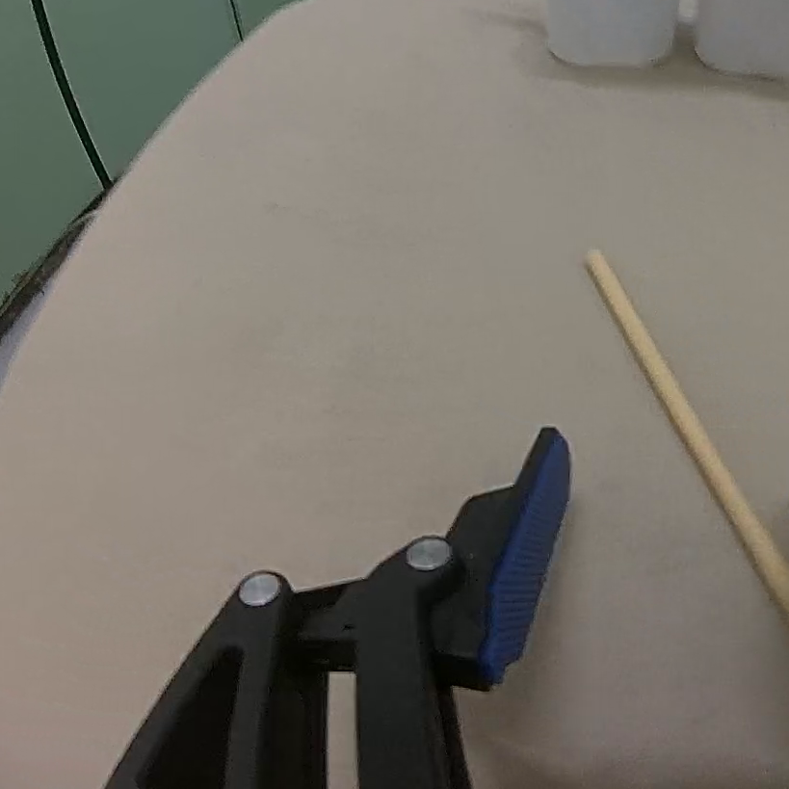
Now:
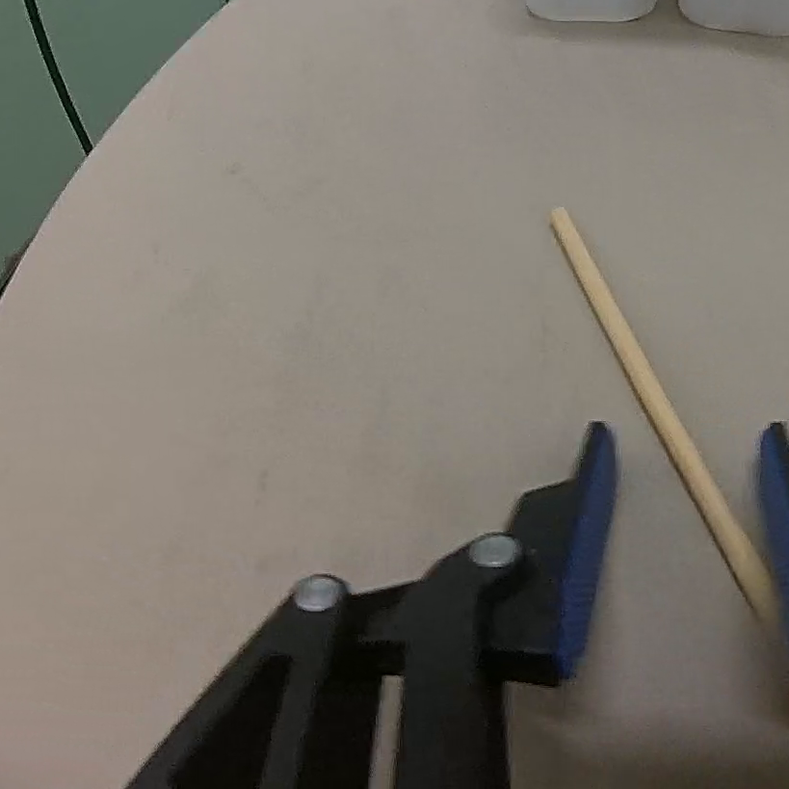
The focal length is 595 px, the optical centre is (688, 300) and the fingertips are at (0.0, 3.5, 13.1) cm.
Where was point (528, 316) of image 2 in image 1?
[568, 349]
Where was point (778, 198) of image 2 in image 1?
out of view
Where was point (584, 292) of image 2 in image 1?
[620, 328]
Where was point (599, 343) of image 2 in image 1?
[636, 374]
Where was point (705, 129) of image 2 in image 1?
[725, 172]
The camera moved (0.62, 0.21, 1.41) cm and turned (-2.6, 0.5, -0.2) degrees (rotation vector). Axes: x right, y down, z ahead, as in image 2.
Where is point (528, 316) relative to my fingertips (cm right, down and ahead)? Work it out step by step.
Match in image 1: (568, 349)
Lens distortion: too large to triangulate
Depth by eye ≈ 14.4 cm
Right of the camera = (x - centre x) * depth / focal length = (528 - 688) * 14.4 / 595 = -3.9 cm
Down from the camera = (y - centre y) * depth / focal length = (316 - 300) * 14.4 / 595 = 0.4 cm
Offset = (right, down, depth) - fingertips = (-3.9, 0.4, 14.4) - (0.0, 3.5, 13.1) = (-3.9, -3.1, 1.3) cm
Between the fingers? no
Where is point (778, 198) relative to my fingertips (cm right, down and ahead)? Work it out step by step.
Match in image 1: out of view, so can't triangulate
Depth by eye ≈ 18.2 cm
Right of the camera = (x - centre x) * depth / focal length = (778 - 688) * 18.2 / 595 = 2.8 cm
Down from the camera = (y - centre y) * depth / focal length = (198 - 300) * 18.2 / 595 = -3.1 cm
Offset = (right, down, depth) - fingertips = (2.8, -3.1, 18.2) - (0.0, 3.5, 13.1) = (2.8, -6.6, 5.1) cm
Between the fingers? no
